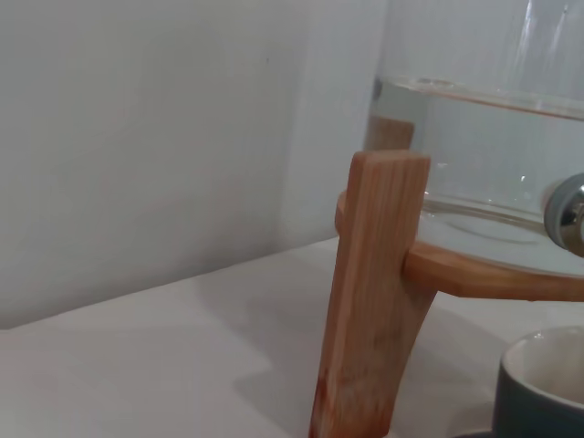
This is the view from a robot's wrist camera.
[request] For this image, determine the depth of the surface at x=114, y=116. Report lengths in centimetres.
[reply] About 33.0 centimetres.
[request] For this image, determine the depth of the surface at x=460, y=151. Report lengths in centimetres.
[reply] About 22.6 centimetres.
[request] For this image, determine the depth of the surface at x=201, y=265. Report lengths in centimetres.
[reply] About 43.1 centimetres.
